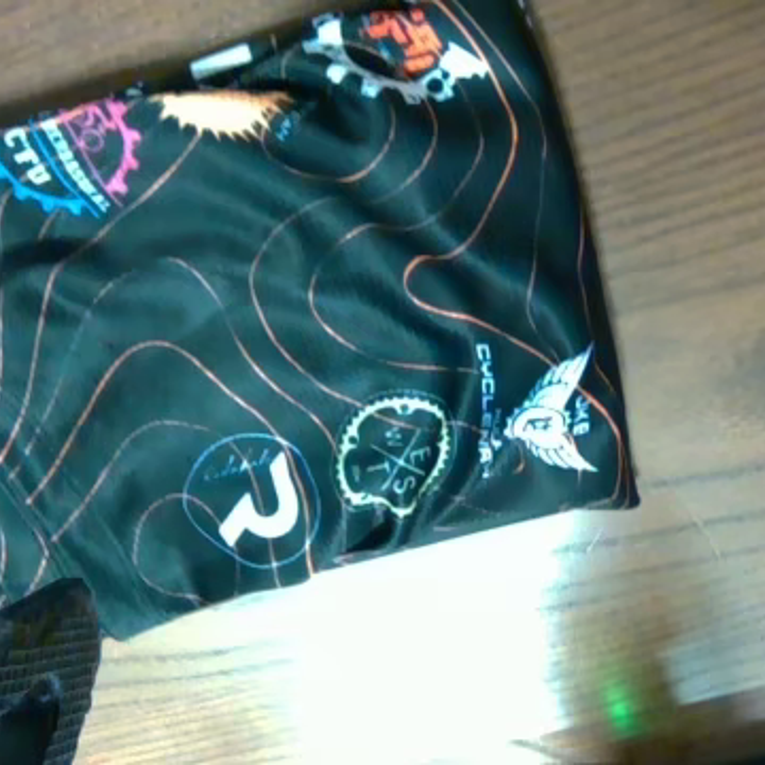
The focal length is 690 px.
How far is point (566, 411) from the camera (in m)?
0.216
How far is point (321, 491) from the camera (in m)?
0.222
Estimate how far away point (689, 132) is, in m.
0.199
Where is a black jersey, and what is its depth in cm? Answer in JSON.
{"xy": [190, 358], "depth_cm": 21.2}
